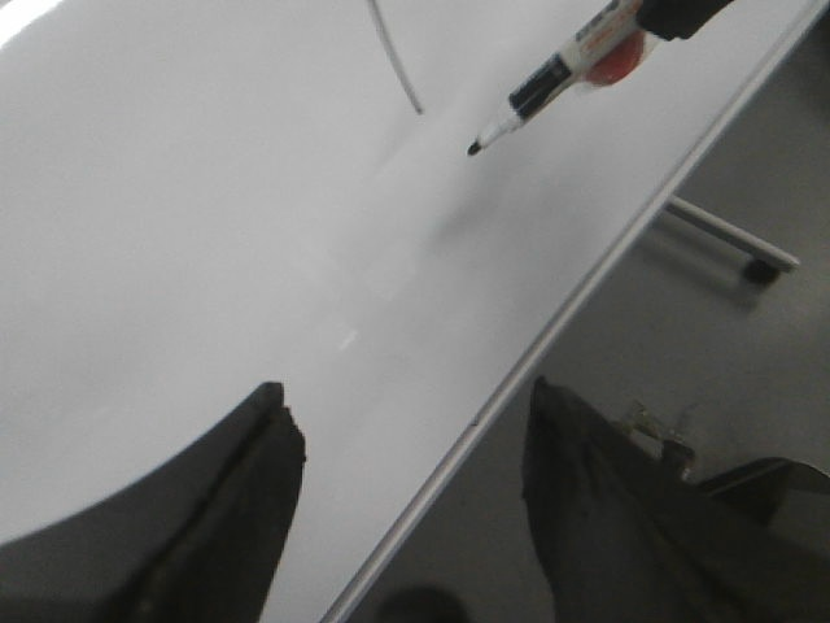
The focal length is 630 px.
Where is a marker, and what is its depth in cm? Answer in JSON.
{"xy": [612, 25], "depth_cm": 25.3}
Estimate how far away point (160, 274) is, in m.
0.304
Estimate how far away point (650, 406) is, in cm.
112.3
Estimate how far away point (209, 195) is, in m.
0.310
